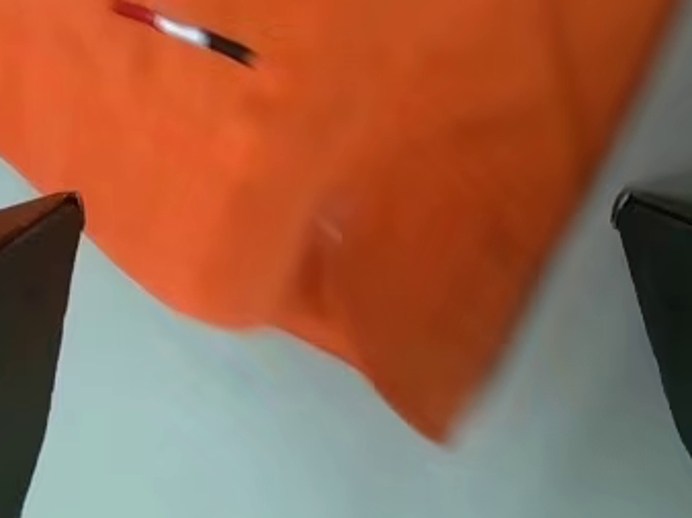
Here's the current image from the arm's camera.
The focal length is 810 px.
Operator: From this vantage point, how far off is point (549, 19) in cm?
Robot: ~10.1 centimetres
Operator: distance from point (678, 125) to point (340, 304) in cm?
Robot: ~5.2 centimetres
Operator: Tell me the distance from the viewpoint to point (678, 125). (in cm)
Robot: ~9.8 centimetres
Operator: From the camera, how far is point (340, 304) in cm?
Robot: ~12.2 centimetres
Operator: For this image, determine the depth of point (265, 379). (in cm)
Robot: ~14.7 centimetres
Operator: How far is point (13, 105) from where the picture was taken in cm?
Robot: ~18.1 centimetres
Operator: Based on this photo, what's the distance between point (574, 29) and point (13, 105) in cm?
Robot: ~13.3 centimetres
